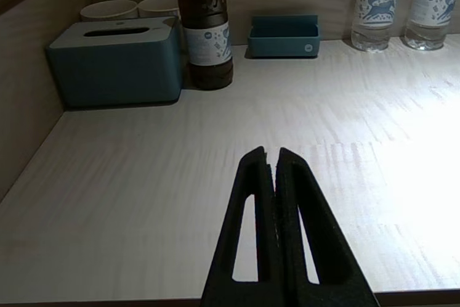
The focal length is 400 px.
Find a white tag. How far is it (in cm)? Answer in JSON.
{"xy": [208, 40], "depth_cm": 53.5}
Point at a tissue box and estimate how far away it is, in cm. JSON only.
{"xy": [115, 65], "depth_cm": 51.8}
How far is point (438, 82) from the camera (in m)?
0.563
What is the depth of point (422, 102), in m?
0.521
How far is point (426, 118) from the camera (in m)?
0.491
